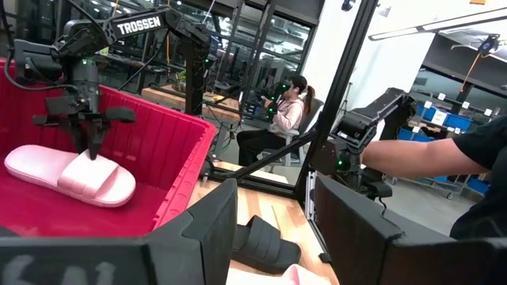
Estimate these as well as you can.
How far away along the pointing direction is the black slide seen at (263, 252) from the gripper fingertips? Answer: ~29.1 centimetres
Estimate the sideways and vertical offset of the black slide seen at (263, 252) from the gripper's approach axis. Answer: right 0.4 centimetres, then down 30.1 centimetres
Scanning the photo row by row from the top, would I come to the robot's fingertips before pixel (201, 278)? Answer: yes
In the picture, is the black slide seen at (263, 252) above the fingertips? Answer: no
